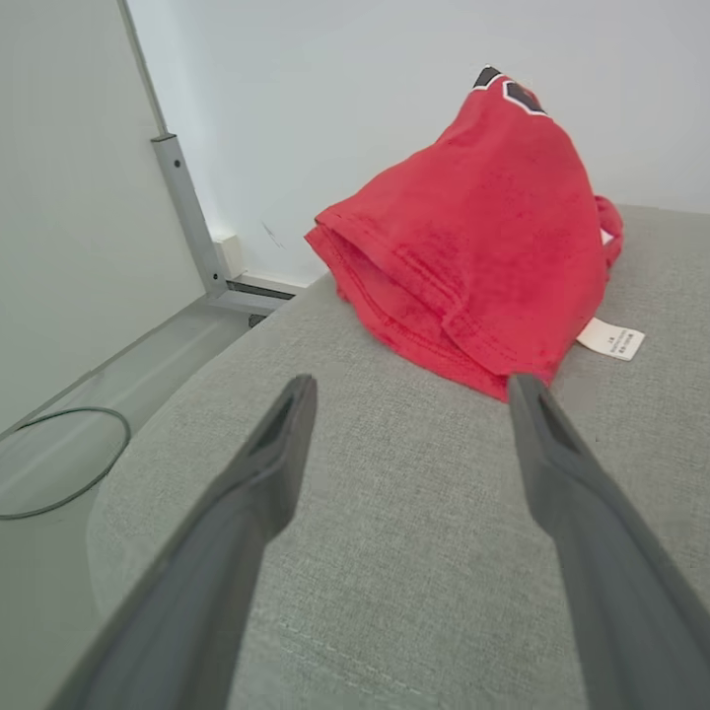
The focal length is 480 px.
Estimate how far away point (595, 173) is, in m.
0.63
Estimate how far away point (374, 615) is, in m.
0.19
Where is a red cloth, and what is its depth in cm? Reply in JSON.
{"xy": [465, 252], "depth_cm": 28.4}
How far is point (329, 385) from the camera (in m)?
0.29
